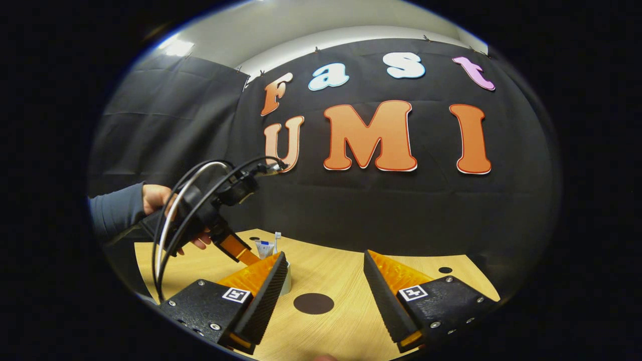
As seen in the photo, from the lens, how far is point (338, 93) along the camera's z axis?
22.29 inches

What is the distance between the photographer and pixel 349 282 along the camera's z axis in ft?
1.162

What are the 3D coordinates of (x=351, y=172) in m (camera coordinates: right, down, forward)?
(0.094, -0.052, 0.553)

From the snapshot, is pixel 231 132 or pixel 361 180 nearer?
pixel 361 180

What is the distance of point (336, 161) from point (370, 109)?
25.3 cm

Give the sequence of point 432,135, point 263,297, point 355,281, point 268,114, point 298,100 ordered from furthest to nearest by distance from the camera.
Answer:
point 268,114 → point 298,100 → point 432,135 → point 355,281 → point 263,297

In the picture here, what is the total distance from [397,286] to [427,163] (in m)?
0.460

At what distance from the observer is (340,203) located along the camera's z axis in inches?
23.05

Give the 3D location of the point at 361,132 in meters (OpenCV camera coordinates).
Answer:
(0.129, -0.207, 0.516)

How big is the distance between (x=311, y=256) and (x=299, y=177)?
366mm

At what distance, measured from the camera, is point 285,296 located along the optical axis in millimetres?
271

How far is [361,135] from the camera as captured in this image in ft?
1.696

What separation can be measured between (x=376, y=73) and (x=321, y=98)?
0.273 meters

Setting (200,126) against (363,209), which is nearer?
(363,209)

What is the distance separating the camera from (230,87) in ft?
2.631

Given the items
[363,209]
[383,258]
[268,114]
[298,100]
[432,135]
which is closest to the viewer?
[383,258]

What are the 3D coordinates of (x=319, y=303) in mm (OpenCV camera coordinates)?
(-11, 286, 255)

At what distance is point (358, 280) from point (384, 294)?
0.364 m

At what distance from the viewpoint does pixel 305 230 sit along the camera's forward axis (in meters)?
0.676

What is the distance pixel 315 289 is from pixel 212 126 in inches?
43.36

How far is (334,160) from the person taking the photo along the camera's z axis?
58.1cm

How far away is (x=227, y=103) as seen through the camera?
2.704 feet

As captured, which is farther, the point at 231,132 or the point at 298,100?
the point at 231,132
